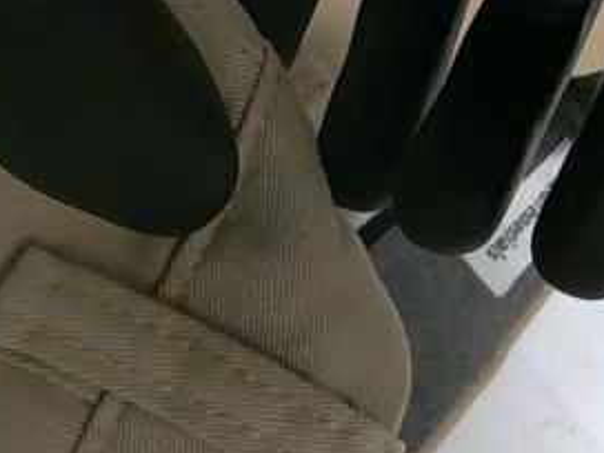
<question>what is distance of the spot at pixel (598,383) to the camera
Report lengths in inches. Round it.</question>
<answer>9 in</answer>
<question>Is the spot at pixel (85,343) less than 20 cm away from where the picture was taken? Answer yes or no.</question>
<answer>Yes</answer>
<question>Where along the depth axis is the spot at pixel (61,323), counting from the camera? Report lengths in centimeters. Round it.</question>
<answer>11 cm</answer>
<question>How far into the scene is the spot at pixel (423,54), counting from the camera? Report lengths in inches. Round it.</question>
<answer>5 in</answer>
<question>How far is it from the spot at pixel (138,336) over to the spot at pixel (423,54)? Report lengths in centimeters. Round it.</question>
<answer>6 cm</answer>
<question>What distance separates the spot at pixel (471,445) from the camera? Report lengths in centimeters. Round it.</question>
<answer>20 cm</answer>
